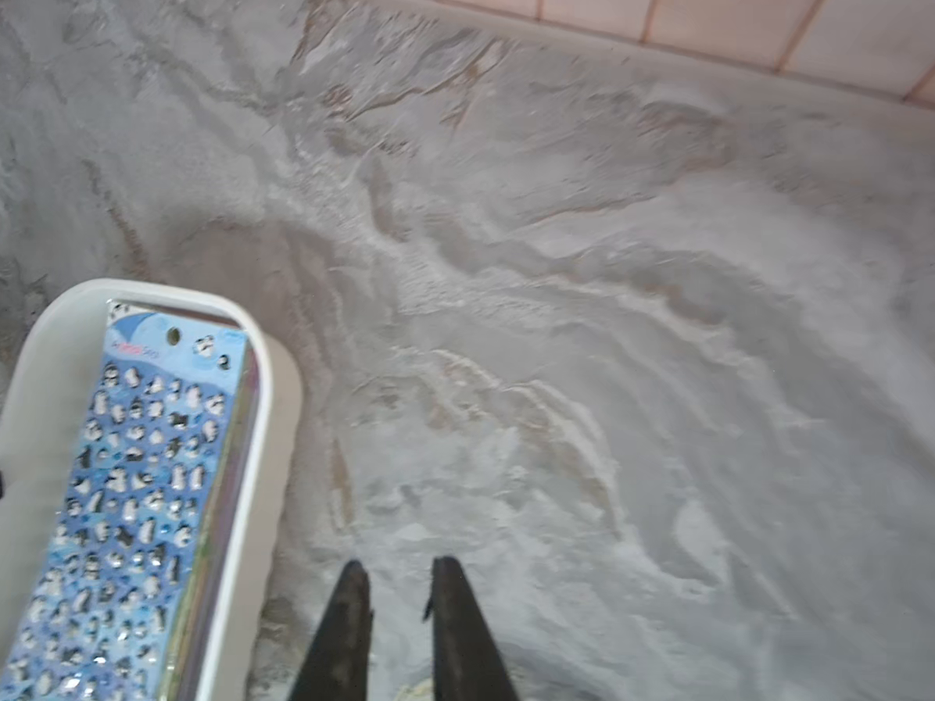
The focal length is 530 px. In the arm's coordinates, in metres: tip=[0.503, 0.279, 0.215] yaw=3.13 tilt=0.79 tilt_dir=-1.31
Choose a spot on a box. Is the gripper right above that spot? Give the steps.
Box: at (270, 445)
Spot straight below the gripper: (513, 509)
Error right in the picture ≈ -0.119 m
Error up in the picture ≈ 0.029 m
Picture right, in the arm's axes = (cos(yaw), sin(yaw)) = (cos(3.13), sin(3.13)) = (-1.000, 0.012)
Picture up, in the arm's axes = (-sin(yaw), cos(yaw)) = (-0.012, -1.000)
Move = error right · picture right + error up · picture up = -0.119 · (-1.000, 0.012) + 0.029 · (-0.012, -1.000) = (0.119, -0.030) m
Target = tip + move = (0.503, 0.279) + (0.119, -0.030) = (0.622, 0.249) m
Length of the move = √(0.119² + (-0.030)²) = 0.123 m
Lined up (within 0.02 m)? 0.123 ≥ 0.02, so no
